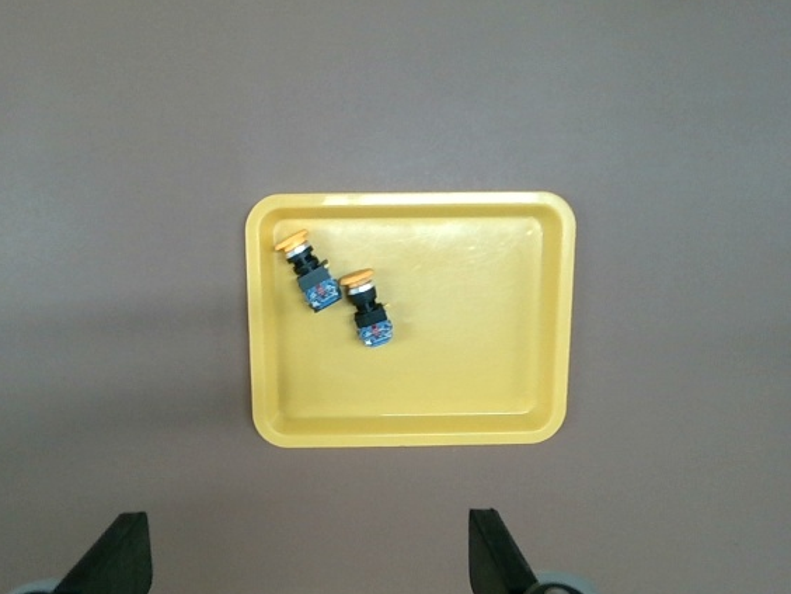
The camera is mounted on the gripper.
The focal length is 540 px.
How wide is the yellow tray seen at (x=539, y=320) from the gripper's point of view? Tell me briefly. Measured across, the yellow tray seen at (x=539, y=320) comes to 334 mm.
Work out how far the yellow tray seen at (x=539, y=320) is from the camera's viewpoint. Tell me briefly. From the viewpoint of this photo, the yellow tray seen at (x=539, y=320) is 581 mm away.
